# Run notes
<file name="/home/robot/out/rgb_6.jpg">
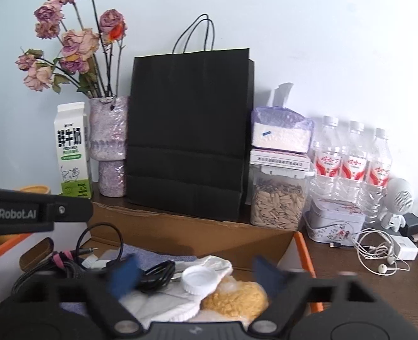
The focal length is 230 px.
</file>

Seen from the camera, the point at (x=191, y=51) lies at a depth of five hundred three millimetres.
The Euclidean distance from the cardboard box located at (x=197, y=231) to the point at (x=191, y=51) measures four hundred fifteen millimetres.
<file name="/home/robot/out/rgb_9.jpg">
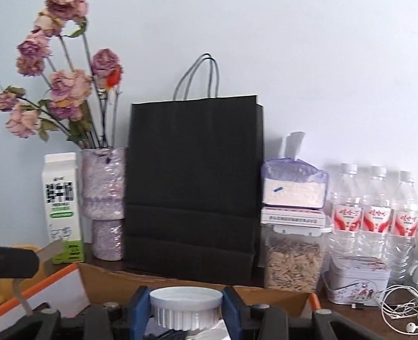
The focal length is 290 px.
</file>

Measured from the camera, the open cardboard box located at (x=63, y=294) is three hundred nineteen millimetres away.
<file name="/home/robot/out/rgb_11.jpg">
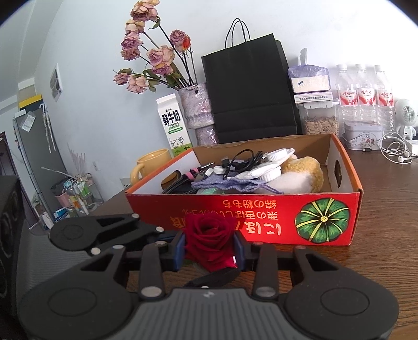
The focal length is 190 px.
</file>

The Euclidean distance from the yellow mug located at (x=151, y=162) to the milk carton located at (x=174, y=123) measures two hundred eleven millimetres.
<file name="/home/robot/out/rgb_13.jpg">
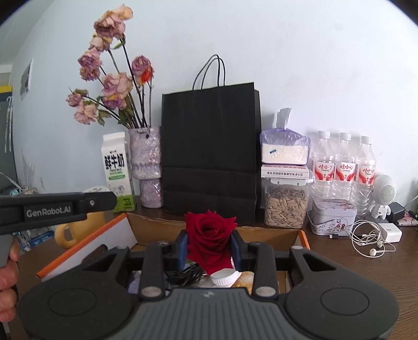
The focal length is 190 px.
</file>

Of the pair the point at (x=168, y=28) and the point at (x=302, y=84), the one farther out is the point at (x=168, y=28).
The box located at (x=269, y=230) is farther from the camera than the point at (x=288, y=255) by two hundred one millimetres.
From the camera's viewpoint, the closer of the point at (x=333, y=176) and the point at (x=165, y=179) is the point at (x=333, y=176).
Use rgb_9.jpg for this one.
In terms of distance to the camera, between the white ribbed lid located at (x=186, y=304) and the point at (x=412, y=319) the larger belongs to the point at (x=412, y=319).
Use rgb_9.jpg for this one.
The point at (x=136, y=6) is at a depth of six hundred thirty-four millimetres.
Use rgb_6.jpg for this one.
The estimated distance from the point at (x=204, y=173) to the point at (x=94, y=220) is two hundred nineteen millimetres.
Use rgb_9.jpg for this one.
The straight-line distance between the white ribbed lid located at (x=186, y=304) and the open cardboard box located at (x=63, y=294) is two hundred ninety-seven millimetres.
